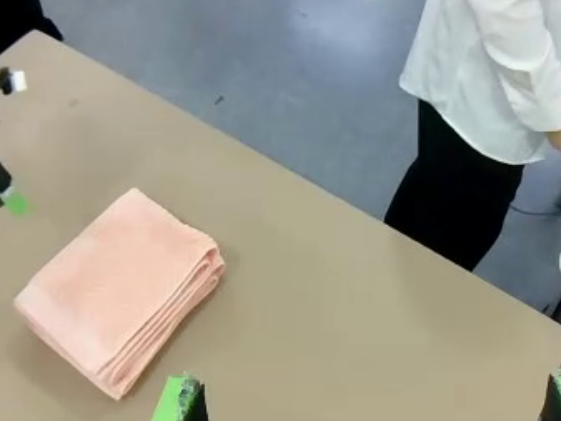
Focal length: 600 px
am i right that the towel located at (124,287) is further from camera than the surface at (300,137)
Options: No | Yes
No
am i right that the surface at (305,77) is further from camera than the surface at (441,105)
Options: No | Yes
Yes
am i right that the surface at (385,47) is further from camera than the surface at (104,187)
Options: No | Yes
Yes
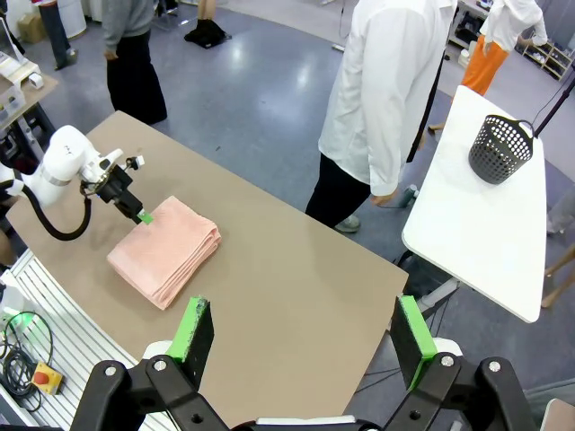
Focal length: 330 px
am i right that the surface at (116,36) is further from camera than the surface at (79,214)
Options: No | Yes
Yes
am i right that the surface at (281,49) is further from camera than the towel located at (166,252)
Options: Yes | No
Yes
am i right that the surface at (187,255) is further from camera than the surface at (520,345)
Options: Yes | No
No
